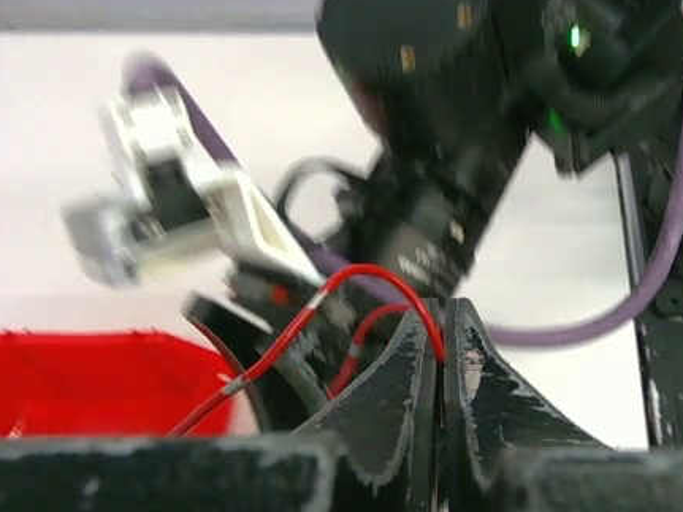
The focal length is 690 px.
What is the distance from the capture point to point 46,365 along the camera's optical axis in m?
0.52

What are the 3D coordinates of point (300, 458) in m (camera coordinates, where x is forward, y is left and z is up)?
(0.035, 0.002, -0.010)

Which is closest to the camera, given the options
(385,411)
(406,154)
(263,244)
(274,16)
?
(385,411)

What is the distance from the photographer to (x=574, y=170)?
0.28 m

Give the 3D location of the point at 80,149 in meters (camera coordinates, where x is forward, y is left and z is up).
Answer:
(0.691, 0.244, 0.102)

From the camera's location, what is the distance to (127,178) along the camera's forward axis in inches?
8.17

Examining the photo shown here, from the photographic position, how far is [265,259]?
231mm

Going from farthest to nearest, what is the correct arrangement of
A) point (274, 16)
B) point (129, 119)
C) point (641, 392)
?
point (274, 16) > point (641, 392) > point (129, 119)

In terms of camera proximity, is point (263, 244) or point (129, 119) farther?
point (263, 244)

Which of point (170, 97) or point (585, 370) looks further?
point (585, 370)

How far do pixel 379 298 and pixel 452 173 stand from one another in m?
0.06

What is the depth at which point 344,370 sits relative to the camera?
0.23m

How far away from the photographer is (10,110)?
0.72 m

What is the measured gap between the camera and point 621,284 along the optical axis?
1.741ft

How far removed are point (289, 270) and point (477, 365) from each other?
0.14m

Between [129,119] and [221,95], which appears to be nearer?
[129,119]

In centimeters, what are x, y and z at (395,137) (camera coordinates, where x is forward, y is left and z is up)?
(24.1, -2.0, 4.2)

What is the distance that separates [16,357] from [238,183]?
0.36m

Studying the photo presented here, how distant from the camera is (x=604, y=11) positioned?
25.7cm

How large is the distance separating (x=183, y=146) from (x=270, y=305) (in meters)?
0.06

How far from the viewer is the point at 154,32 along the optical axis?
766mm

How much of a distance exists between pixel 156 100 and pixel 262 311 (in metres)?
0.08

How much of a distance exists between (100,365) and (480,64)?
389 mm
